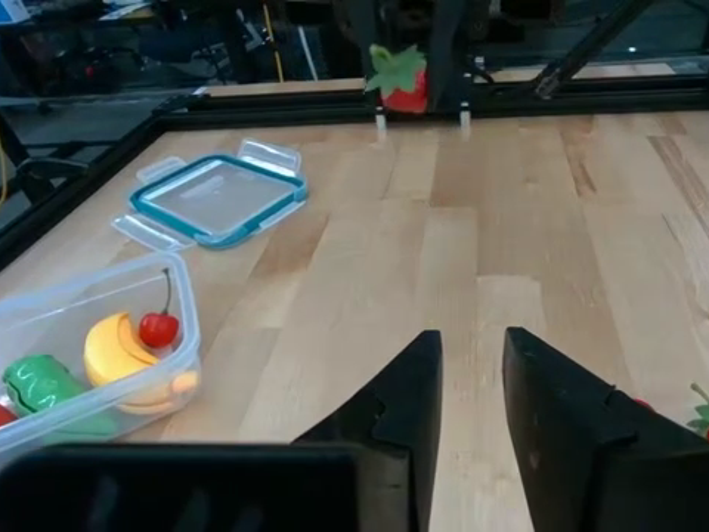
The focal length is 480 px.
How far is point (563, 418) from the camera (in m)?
0.069
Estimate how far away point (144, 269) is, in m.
0.339
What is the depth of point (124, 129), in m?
2.929
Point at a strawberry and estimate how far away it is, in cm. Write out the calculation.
Pixel: (399, 79)
Opposite edges: (396, 109), (398, 53)
Span in pixels = sqrt((398 - 396)^2 + (109 - 53)^2) = 56 px
Physical span: about 3.1 cm
Depth = focal length * physical span / span in pixels = 480 * 3.1 / 56 = 26.6 cm
